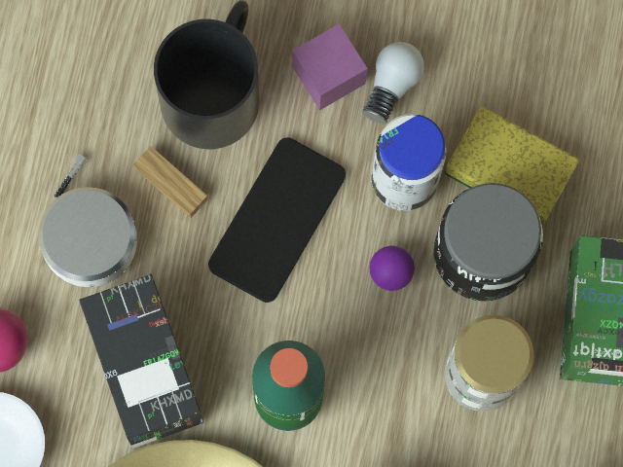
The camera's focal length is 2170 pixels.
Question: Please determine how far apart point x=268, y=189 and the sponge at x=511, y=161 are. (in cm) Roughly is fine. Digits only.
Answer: 22

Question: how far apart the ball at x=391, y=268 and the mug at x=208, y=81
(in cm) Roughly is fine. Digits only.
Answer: 25

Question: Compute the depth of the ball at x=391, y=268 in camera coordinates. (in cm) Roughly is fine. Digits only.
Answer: 189

